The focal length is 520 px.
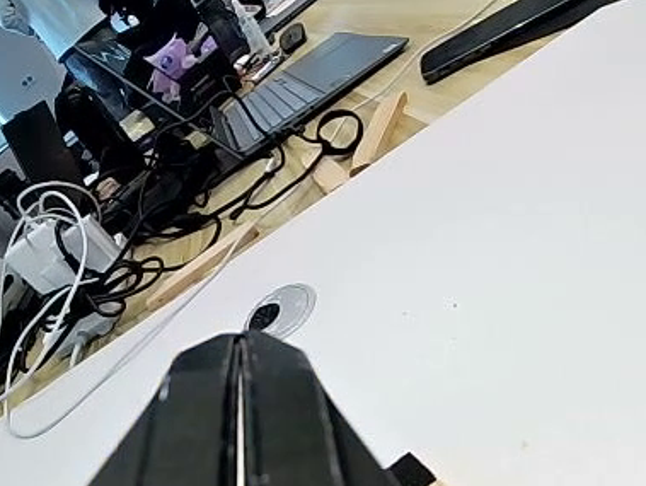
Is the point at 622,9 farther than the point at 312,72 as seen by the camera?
No

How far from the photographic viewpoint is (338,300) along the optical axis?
1.083 ft

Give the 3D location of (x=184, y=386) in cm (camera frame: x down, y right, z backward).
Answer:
(2.2, -2.1, -7.4)

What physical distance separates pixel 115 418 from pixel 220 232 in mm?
253

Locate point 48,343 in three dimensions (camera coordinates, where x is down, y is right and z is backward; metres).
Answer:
(0.101, -0.281, -0.489)

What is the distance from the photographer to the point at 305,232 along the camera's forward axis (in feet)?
1.39

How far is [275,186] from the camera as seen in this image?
22.62 inches

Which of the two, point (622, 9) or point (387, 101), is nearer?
point (622, 9)

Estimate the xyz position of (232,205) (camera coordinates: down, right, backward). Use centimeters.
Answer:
(-4.3, -10.3, -59.2)

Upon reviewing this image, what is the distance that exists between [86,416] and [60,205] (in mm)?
353

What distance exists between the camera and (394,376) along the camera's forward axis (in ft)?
0.84

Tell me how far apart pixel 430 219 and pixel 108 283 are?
1.111 ft

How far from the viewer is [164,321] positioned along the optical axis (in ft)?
1.41

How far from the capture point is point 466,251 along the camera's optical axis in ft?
1.01

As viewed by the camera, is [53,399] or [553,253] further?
[53,399]

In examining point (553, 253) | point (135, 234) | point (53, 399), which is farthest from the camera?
point (135, 234)

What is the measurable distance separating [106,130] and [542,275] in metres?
1.03

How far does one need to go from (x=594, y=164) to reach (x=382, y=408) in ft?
0.59

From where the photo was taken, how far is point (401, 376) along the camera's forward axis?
25.5 cm

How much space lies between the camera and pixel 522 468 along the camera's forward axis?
192 mm

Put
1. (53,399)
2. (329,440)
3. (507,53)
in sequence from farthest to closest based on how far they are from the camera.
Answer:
(507,53) → (53,399) → (329,440)

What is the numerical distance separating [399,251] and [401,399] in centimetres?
11.8

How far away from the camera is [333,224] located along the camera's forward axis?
1.352ft
